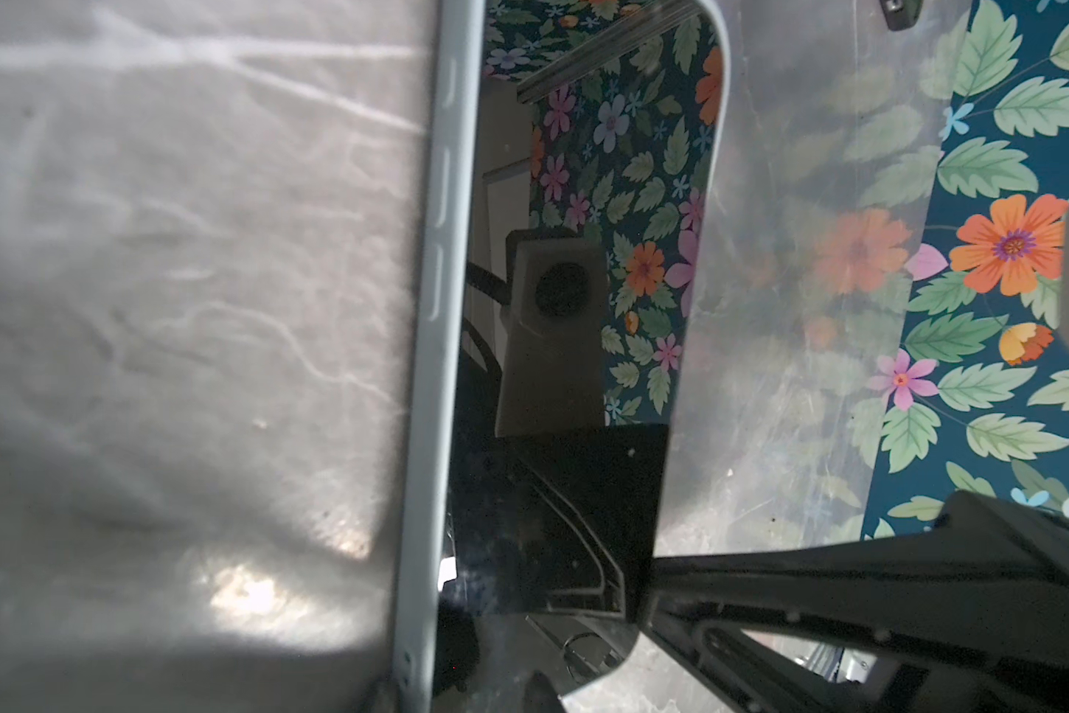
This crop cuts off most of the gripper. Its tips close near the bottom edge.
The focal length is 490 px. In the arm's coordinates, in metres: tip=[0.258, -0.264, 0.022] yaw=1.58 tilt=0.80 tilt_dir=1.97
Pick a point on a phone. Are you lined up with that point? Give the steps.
Phone: pixel (490, 624)
Where the gripper would land if it went straight down: (444, 694)
Offset right in the picture ≈ 0.010 m
Offset up in the picture ≈ 0.011 m
Picture right, in the arm's axes = (cos(yaw), sin(yaw)) = (cos(1.58), sin(1.58)) = (-0.009, 1.000)
Picture up, in the arm's axes = (-sin(yaw), cos(yaw)) = (-1.000, -0.009)
Move = offset right × picture right + offset up × picture up = 0.010 × (-0.009, 1.000) + 0.011 × (-1.000, -0.009) = (-0.011, 0.010) m
Goal = tip + move = (0.258, -0.264) + (-0.011, 0.010) = (0.247, -0.254) m
Length of the move = √((-0.011)² + 0.010²) = 0.015 m
Lined up (within 0.02 m)? 0.015 < 0.02, so yes
